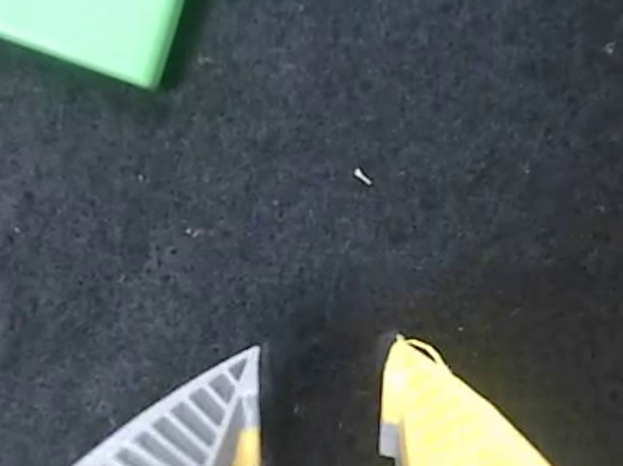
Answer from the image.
1. distance from camera to the black table seen at (584, 120)?
A. 8.5 cm B. 13.5 cm
B. 13.5 cm
2. Now find how far pixel (584, 379) is from the black table seen at (584, 120).
A. 2.7 cm B. 4.8 cm
B. 4.8 cm
3. What's the depth of pixel (321, 429) in this frame?
A. 13.6 cm B. 25.7 cm C. 3.8 cm D. 7.2 cm
A. 13.6 cm
4. please estimate depth for pixel (617, 225)
A. 6.6 cm B. 13.7 cm C. 58.5 cm D. 28.3 cm
B. 13.7 cm
5. How far do you reckon pixel (321, 429) is from pixel (382, 233)?
A. 6.2 cm B. 1.4 cm C. 3.8 cm D. 2.3 cm
C. 3.8 cm
6. Based on this photo, what's the distance between pixel (617, 225) and pixel (615, 189), in cm?
0.7 cm
7. What is the distance between the camera and pixel (579, 383)?
A. 6.5 cm B. 13.9 cm
B. 13.9 cm
